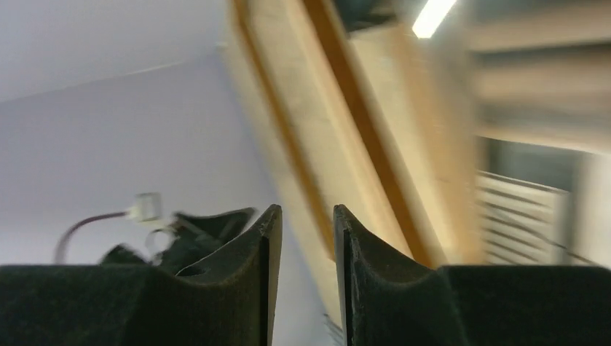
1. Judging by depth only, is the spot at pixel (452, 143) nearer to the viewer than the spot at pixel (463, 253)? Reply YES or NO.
YES.
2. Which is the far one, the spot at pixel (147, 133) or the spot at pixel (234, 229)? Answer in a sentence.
Of the spot at pixel (147, 133) and the spot at pixel (234, 229), the camera is farther from the spot at pixel (147, 133).
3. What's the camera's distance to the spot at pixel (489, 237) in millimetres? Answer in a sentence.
The spot at pixel (489, 237) lies at roughly 210 millimeters from the camera.
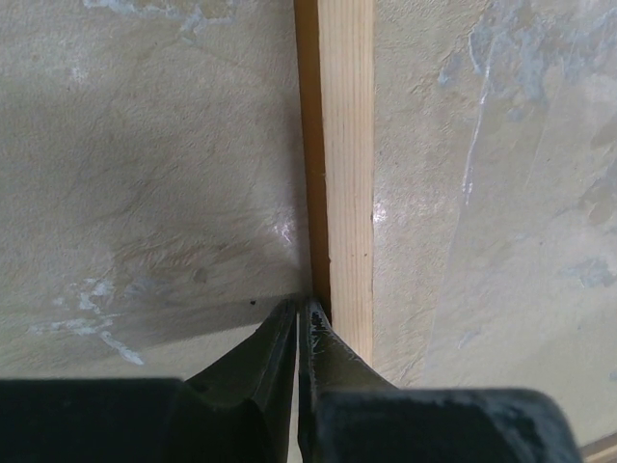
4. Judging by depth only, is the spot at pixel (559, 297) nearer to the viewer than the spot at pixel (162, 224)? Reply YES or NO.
NO.
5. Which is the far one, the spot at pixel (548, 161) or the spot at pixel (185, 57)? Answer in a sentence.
Of the spot at pixel (548, 161) and the spot at pixel (185, 57), the camera is farther from the spot at pixel (548, 161).
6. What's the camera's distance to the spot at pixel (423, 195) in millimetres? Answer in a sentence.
The spot at pixel (423, 195) lies at roughly 149 millimeters from the camera.
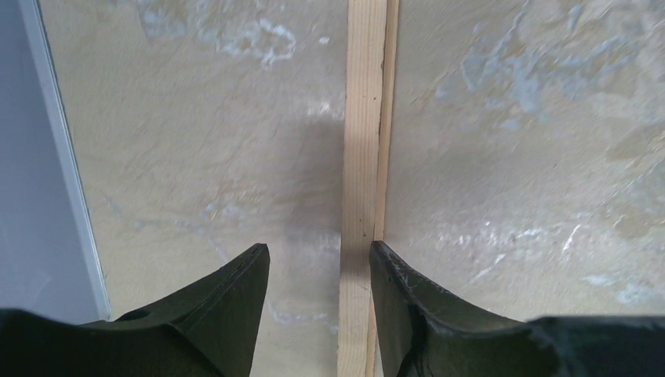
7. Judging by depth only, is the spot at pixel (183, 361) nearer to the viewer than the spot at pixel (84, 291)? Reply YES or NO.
YES.
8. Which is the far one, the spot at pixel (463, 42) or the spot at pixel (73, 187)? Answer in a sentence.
Of the spot at pixel (463, 42) and the spot at pixel (73, 187), the camera is farther from the spot at pixel (73, 187).
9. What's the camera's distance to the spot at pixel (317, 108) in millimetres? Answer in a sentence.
The spot at pixel (317, 108) lies at roughly 156 millimeters from the camera.
